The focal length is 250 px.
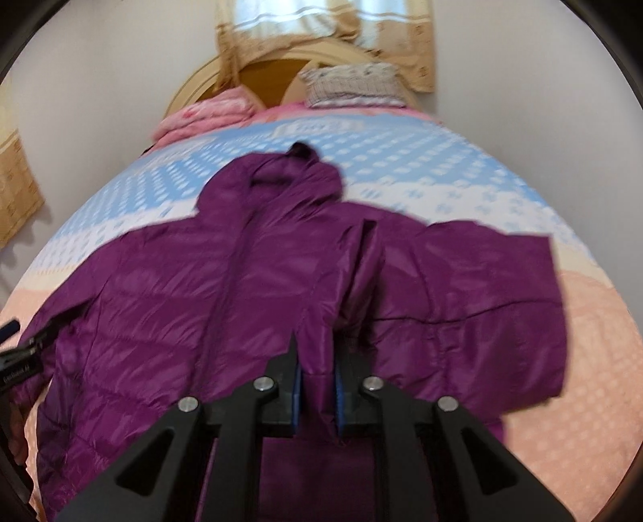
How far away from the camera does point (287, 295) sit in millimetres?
212

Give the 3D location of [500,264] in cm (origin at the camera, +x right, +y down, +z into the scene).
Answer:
(18.3, -1.1, 19.3)

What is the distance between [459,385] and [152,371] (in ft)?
0.755

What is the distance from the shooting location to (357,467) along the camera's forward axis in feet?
0.358

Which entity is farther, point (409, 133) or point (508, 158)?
point (508, 158)

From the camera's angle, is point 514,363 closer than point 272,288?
Yes

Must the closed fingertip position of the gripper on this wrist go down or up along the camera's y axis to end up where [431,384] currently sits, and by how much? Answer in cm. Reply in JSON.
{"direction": "down", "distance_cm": 3.2}

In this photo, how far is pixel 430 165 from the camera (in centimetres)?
45.2

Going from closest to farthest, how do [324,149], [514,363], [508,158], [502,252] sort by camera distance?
[514,363] → [502,252] → [324,149] → [508,158]

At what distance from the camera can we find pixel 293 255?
24.8 centimetres

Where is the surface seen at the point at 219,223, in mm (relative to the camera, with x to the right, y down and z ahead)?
(-127, -70, 310)

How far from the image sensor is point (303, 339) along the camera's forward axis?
3.70 inches

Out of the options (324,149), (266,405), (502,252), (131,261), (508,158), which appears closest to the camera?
(266,405)

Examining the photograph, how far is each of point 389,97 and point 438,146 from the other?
854 millimetres

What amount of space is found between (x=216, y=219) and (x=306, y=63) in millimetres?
1518

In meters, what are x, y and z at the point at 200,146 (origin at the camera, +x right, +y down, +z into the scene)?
(-0.434, -0.495, 0.786)

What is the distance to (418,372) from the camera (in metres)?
0.140

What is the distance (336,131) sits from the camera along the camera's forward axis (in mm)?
681

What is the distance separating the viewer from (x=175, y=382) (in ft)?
0.517

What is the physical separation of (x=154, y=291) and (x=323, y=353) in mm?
235

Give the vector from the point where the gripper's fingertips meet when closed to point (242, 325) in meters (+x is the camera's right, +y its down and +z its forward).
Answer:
(-0.061, 0.006, 0.069)

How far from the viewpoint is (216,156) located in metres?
0.627

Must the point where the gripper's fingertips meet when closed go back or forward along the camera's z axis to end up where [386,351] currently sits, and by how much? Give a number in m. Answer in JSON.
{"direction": "forward", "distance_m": 0.026}

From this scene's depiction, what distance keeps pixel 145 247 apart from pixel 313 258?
24.7cm

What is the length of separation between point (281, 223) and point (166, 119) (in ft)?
4.505

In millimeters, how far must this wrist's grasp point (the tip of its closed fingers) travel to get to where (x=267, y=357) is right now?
59

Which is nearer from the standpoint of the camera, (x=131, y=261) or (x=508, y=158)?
(x=131, y=261)
